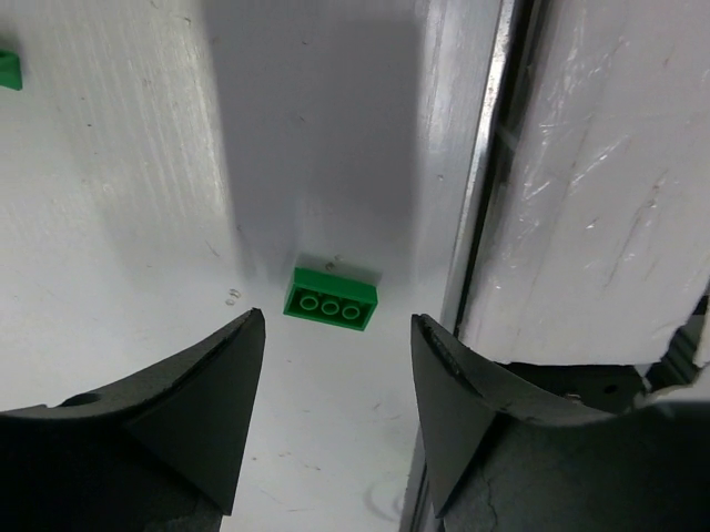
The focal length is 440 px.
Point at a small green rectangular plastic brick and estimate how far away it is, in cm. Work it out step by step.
Location: (324, 298)
Edge pixels: (327, 323), (337, 276)
Size in the image = sqrt((337 - 327)**2 + (323 - 276)**2) = 48 px
Physical size ~ 1.9 cm
Distance from the camera = focal length * physical size / size in the image = 440 * 1.9 / 48 = 17.4 cm
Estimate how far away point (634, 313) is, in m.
0.176
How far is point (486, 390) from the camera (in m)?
0.081
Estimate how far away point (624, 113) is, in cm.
12.6
